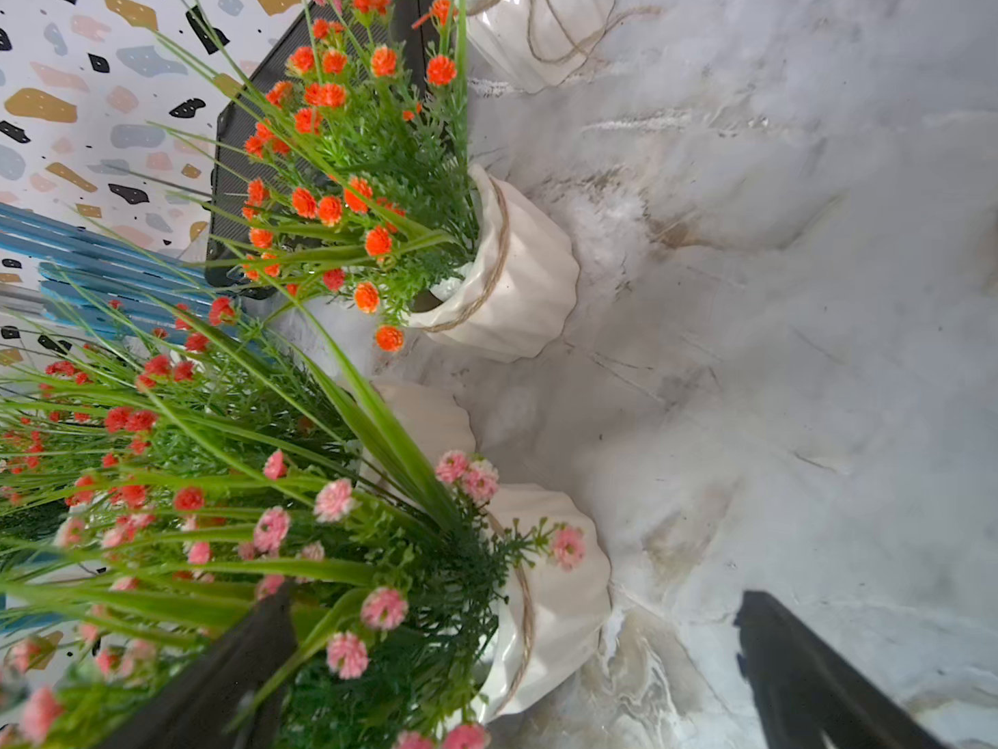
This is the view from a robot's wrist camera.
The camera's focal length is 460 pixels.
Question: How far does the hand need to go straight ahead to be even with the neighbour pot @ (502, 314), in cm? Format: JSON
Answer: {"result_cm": 15.7}

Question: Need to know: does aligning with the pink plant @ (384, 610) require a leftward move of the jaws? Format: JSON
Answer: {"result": true}

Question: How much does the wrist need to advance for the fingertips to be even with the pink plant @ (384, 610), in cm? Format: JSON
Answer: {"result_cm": 0.6}

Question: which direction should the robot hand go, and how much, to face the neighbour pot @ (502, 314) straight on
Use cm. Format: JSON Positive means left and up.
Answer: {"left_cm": 1.0, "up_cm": 0.0}

